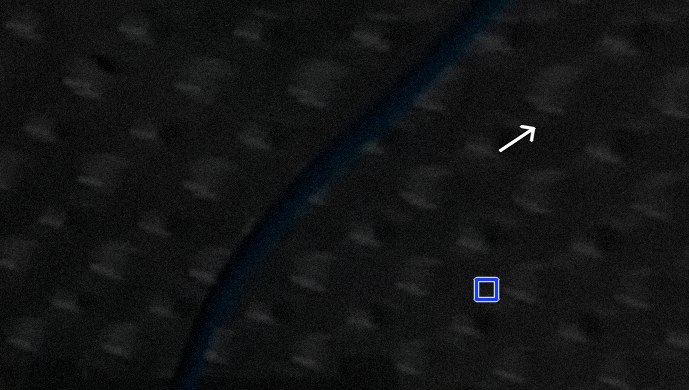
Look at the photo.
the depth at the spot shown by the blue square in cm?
23.1 centimetres
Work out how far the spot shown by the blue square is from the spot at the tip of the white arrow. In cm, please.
3.5 centimetres
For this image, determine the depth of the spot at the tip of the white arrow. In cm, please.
21.3 centimetres
